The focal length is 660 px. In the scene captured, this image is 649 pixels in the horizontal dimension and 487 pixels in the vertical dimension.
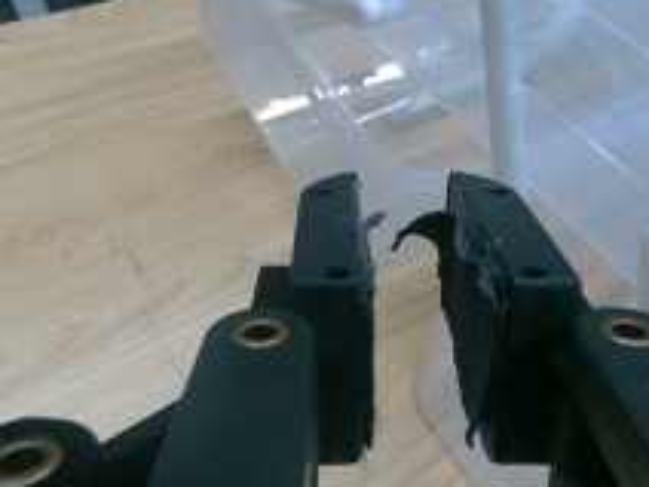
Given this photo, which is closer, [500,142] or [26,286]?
[500,142]

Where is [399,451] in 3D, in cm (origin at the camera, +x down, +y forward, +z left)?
(8.5, 26.9, -3.1)

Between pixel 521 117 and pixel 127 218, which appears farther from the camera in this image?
pixel 127 218

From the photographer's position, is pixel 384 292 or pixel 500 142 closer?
pixel 500 142

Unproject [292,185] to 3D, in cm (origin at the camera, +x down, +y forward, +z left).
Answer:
(-3.2, 36.2, 1.7)

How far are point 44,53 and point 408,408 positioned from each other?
1.037 ft

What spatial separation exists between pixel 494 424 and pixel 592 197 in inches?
4.44

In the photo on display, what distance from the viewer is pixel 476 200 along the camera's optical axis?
10.0 centimetres

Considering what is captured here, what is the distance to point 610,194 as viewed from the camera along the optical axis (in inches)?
6.90

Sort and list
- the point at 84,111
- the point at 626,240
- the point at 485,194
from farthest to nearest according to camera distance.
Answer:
1. the point at 84,111
2. the point at 626,240
3. the point at 485,194

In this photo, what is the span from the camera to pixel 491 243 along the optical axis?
0.089 m

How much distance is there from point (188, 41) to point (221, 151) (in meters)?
0.111

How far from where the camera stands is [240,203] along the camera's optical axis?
35.1 centimetres

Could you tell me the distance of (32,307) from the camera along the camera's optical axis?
0.302m

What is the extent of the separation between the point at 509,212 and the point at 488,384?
2.6 centimetres

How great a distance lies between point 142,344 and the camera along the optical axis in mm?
294

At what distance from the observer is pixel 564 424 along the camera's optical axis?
0.079 meters

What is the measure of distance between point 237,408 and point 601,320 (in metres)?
0.043

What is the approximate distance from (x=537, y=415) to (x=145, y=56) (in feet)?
1.301

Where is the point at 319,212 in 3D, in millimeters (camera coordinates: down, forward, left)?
(-5, 102, 1)

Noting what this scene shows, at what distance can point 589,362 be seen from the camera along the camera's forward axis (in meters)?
0.070

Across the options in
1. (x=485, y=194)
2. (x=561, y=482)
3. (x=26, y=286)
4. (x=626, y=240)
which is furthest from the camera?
(x=26, y=286)

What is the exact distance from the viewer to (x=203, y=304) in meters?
0.309
